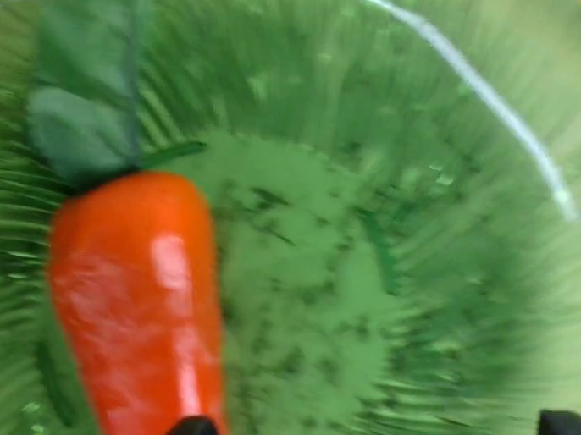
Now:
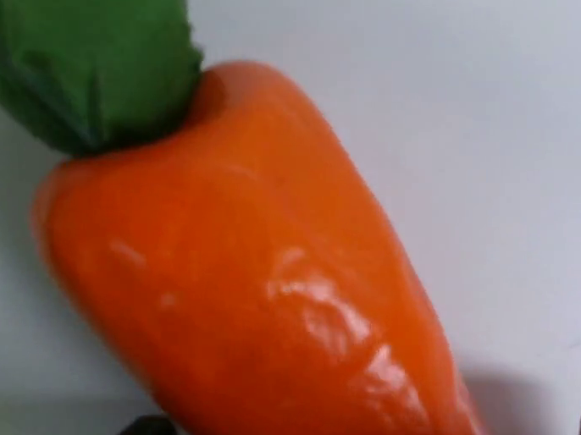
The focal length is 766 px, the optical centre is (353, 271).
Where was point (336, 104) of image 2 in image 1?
out of view
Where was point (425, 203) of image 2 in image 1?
out of view
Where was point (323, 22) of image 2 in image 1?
out of view
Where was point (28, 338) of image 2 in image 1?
out of view
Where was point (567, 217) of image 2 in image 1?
out of view
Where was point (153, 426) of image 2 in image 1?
on the gripper
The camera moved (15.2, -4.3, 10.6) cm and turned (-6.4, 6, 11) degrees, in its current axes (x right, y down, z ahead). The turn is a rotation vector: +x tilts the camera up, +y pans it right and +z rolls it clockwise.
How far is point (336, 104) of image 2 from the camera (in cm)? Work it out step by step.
Match in image 1: out of view, so can't triangulate
Estimated depth ≈ 12.5 cm
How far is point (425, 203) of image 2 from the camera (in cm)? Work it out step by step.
Match in image 1: out of view, so can't triangulate
Estimated depth ≈ 12.7 cm
